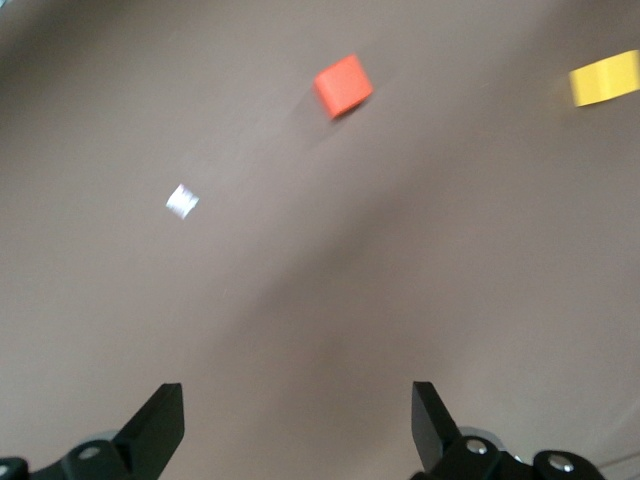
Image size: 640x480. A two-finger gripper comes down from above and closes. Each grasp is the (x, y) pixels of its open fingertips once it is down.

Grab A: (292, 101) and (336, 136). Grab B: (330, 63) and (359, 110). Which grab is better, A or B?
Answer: B

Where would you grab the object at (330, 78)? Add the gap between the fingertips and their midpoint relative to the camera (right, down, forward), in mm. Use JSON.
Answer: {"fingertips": [[320, 70], [360, 110]], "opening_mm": 69, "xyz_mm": [22, -192, 482]}

